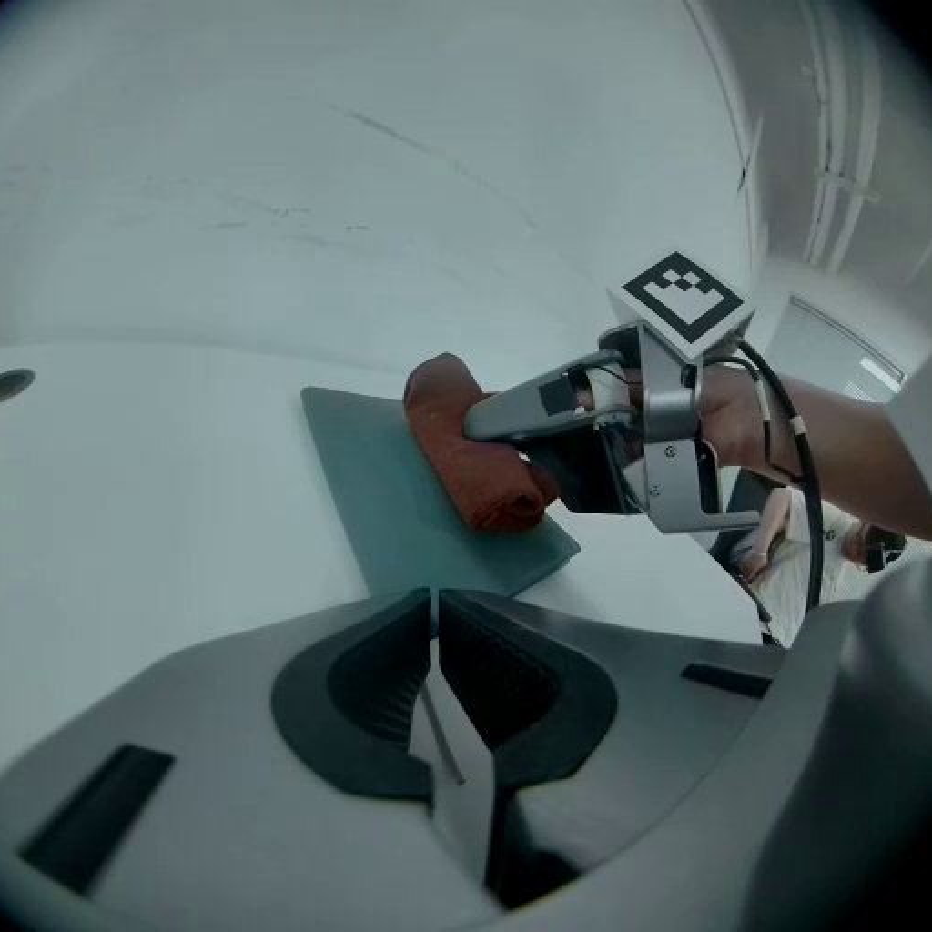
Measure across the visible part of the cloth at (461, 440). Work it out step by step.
True size ≈ 14.7 cm
Edge pixels: (411, 373), (529, 529)
Apparent size = sqrt((529 - 411)^2 + (529 - 373)^2) = 196 px
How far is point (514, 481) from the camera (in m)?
0.164
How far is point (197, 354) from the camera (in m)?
0.247
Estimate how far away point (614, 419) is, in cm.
14.1
